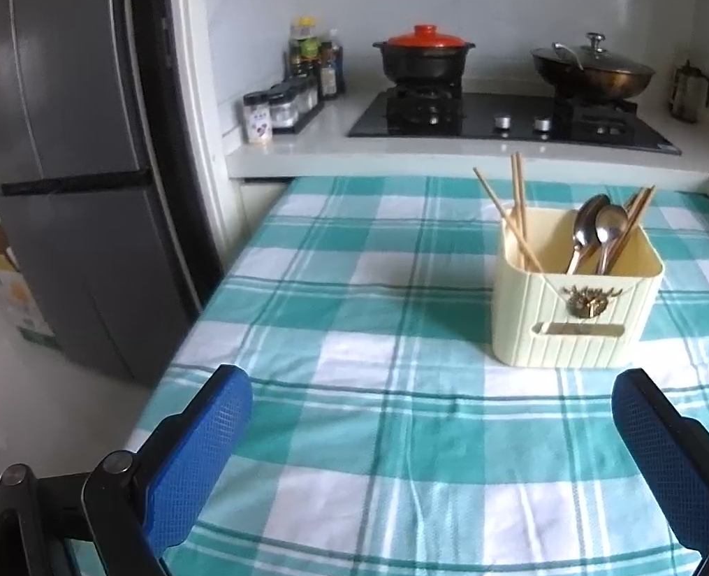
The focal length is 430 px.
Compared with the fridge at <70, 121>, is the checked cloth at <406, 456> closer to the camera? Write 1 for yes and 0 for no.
1

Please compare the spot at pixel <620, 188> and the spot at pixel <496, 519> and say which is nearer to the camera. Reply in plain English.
That's the spot at pixel <496, 519>.

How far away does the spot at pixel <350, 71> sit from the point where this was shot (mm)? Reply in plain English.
Close to 1239 mm.

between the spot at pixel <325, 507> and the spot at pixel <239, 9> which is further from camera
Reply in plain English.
The spot at pixel <239, 9> sits farther back.

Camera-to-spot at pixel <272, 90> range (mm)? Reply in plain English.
The depth is 932 mm.

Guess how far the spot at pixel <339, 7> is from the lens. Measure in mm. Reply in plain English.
Roughly 1118 mm from the viewpoint.

